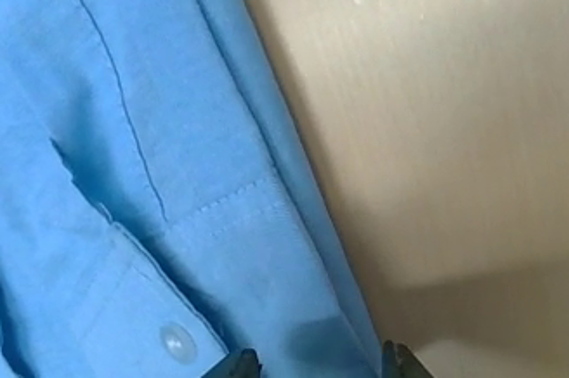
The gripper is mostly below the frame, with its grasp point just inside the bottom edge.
required lateral move for the blue cloth at (52, 200): left
the blue cloth at (52, 200) z distance from camera (inches): 7.4
